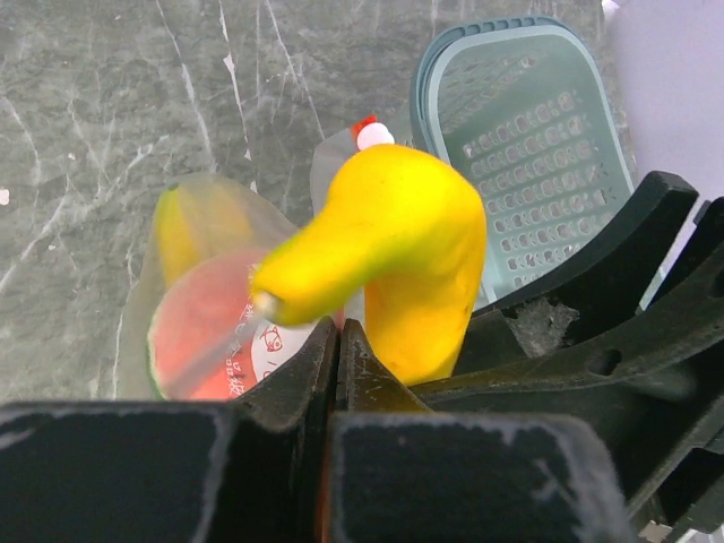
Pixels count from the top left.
From this vantage point, how far off is the spot at pixel (663, 186) (inches)? No need to be exact. Digits only. Answer: 6
How far away from the viewer does the spot at pixel (672, 92) sit (inches)? No need to be exact. Digits only. Answer: 26
distance camera the spot at pixel (539, 59)
Use inches. No need to be exact. Digits only. Answer: 14
The spot at pixel (131, 267): less than 30 in from camera? Answer: Yes.
Which one's further back, the spot at pixel (480, 144) or the spot at pixel (710, 390)? Answer: spot at pixel (480, 144)
Say the depth of the spot at pixel (147, 239). Use inches. No need to be exact. Digits only. Answer: 14
